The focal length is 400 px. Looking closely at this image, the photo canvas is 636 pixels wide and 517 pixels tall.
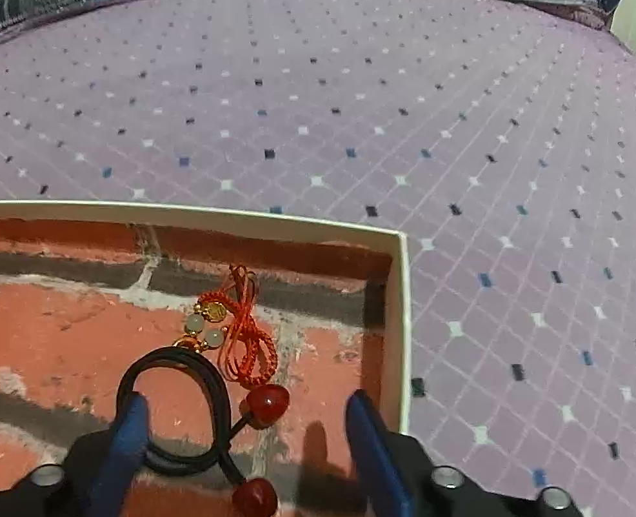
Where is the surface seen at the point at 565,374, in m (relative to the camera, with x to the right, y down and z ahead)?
(0.127, 0.052, 0.166)

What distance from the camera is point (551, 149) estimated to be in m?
0.291

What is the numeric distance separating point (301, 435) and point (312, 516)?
3.2cm

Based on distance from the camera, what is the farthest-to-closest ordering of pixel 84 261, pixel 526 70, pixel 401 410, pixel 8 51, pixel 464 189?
1. pixel 8 51
2. pixel 526 70
3. pixel 464 189
4. pixel 84 261
5. pixel 401 410

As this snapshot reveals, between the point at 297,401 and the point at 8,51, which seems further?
the point at 8,51

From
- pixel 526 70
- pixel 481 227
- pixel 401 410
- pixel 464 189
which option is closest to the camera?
pixel 401 410

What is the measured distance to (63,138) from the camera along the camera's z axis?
26.2 cm

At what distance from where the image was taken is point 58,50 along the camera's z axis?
1.410 ft

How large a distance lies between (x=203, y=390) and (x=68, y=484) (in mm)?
92

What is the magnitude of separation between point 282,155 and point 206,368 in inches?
5.79

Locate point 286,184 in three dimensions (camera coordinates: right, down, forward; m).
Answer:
(-0.018, -0.043, 0.231)

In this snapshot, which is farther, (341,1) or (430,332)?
(341,1)

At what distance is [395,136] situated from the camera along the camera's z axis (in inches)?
10.64

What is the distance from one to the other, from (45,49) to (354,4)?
0.470m

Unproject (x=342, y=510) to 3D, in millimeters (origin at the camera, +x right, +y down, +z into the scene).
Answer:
(13, 90, 124)

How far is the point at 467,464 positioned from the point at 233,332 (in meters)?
0.114

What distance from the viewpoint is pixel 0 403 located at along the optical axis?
0.434 feet

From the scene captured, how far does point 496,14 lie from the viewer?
587 millimetres

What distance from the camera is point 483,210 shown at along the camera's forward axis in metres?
0.232

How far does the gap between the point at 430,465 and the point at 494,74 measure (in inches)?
16.53

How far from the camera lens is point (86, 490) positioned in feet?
0.193

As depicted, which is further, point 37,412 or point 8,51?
point 8,51

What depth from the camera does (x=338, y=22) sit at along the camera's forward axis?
439mm
